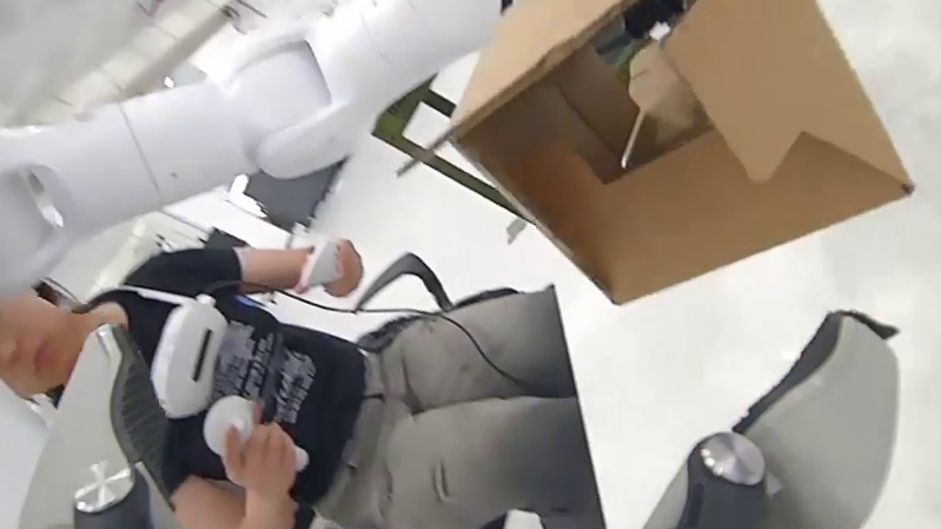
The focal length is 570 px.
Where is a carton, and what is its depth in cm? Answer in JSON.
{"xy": [740, 133], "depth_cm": 10.6}
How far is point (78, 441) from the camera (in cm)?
9.0
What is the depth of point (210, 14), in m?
5.555
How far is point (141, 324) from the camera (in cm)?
78.4
